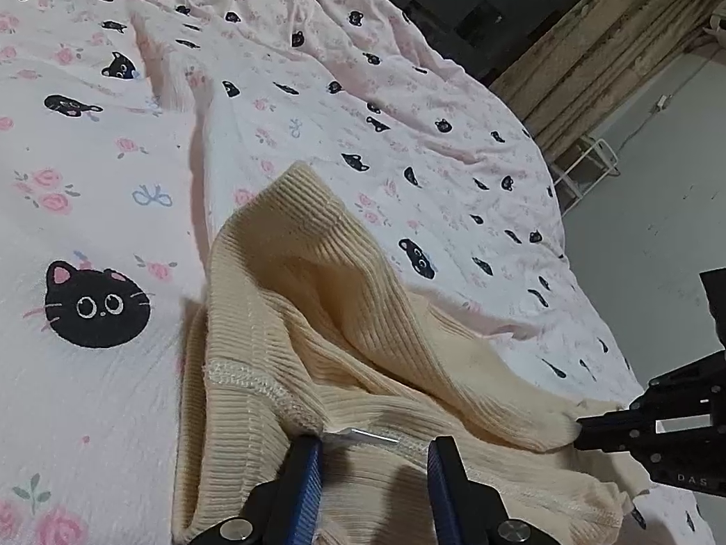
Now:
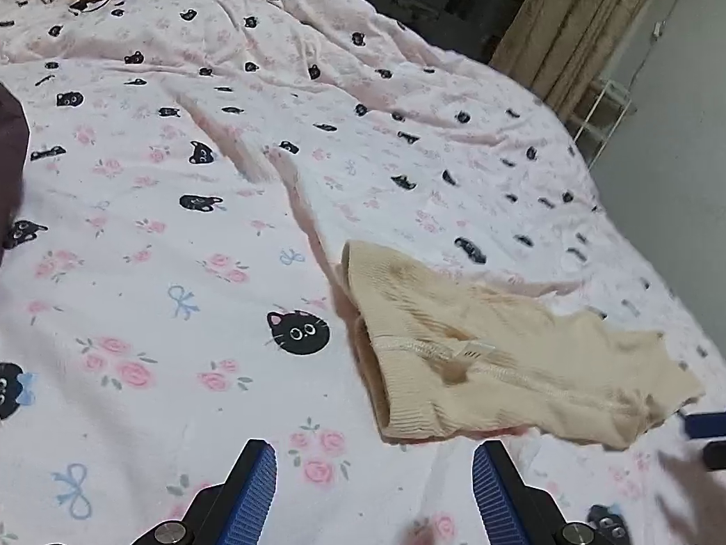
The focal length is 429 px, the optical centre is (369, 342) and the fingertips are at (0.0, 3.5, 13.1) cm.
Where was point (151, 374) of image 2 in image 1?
out of view
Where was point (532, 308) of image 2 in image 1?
[481, 347]
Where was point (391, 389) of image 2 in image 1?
[209, 465]
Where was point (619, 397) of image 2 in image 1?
[587, 497]
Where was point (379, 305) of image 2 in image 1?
[242, 299]
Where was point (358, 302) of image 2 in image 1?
[212, 283]
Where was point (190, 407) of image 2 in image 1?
out of view
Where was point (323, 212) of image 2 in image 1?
[227, 152]
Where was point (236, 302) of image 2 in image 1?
[21, 236]
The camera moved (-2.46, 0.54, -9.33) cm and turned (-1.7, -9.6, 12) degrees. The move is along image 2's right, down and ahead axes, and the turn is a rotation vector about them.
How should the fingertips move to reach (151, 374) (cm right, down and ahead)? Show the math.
Match in image 1: out of view, so can't triangulate
Estimated depth ≈ 14.7 cm
Right of the camera ≈ -8.2 cm
Down from the camera ≈ 1.2 cm
From the fingertips = (right, down, depth) − fingertips = (-8.2, 1.2, 14.7) − (0.0, 3.5, 13.1) = (-8.2, -2.3, 1.6) cm
Between the fingers? no
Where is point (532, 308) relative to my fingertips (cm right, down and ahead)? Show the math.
Match in image 1: (481, 347)
Lens distortion: too large to triangulate
Estimated depth ≈ 31.0 cm
Right of the camera ≈ 12.4 cm
Down from the camera ≈ -2.6 cm
From the fingertips = (right, down, depth) − fingertips = (12.4, -2.6, 31.0) − (0.0, 3.5, 13.1) = (12.4, -6.1, 17.9) cm
Between the fingers? no
